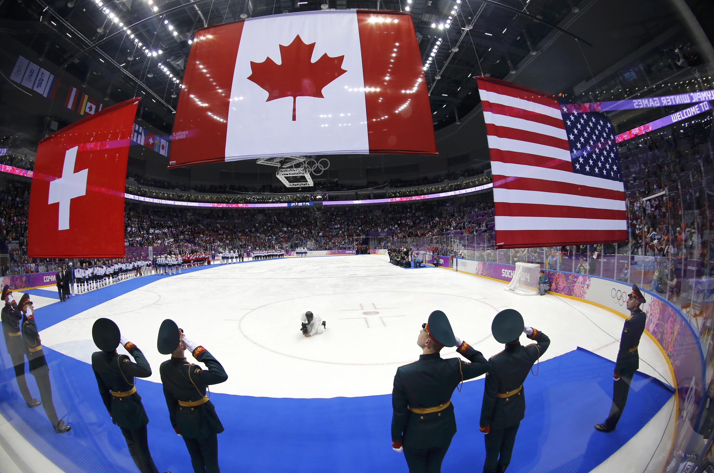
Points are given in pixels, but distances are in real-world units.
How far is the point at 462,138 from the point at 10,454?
130 ft

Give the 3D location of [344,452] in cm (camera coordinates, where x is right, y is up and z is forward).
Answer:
(-13, -212, 256)

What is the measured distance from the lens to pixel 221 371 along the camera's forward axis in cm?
200

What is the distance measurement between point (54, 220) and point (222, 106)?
1.99 meters

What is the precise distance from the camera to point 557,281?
10.2 meters

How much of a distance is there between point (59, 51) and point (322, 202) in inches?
1618

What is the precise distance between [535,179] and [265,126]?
240 centimetres

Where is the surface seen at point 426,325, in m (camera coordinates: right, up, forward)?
(0.51, -0.67, 1.99)

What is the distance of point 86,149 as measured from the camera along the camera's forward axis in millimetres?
2402

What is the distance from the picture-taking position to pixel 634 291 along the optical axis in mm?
3082

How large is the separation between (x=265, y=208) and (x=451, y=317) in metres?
45.8

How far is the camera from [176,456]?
2472 mm

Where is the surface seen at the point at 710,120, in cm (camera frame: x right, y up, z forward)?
(241, 79, 194)

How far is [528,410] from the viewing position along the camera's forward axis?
319 cm

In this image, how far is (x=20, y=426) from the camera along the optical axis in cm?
271

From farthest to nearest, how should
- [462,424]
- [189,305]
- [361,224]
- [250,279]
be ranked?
[361,224], [250,279], [189,305], [462,424]

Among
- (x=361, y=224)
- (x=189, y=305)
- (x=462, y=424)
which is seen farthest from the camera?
(x=361, y=224)

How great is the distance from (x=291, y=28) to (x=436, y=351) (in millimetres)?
3008

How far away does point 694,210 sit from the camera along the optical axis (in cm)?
227

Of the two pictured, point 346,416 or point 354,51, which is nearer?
point 354,51

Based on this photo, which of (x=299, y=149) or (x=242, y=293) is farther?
(x=242, y=293)

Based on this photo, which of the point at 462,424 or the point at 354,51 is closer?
the point at 354,51

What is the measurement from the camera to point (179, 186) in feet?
125
